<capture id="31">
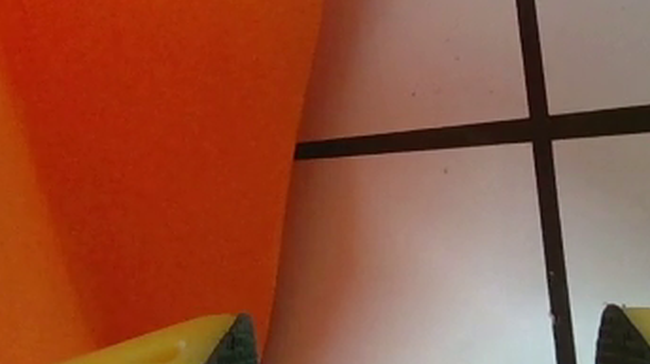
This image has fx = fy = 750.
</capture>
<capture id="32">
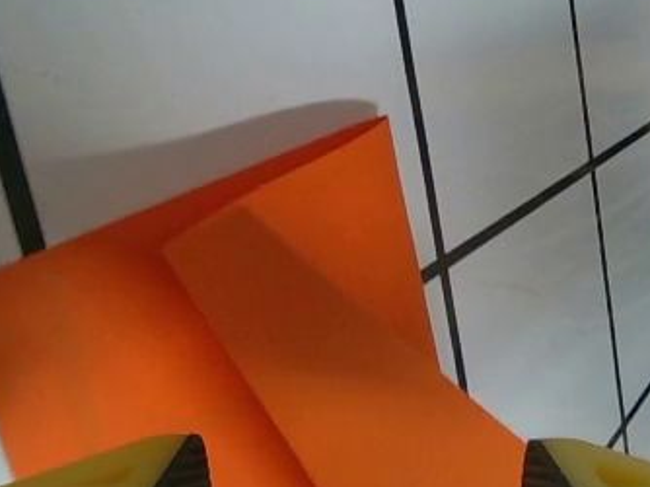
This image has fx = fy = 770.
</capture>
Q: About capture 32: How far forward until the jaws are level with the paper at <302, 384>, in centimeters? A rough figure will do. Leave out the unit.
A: 4
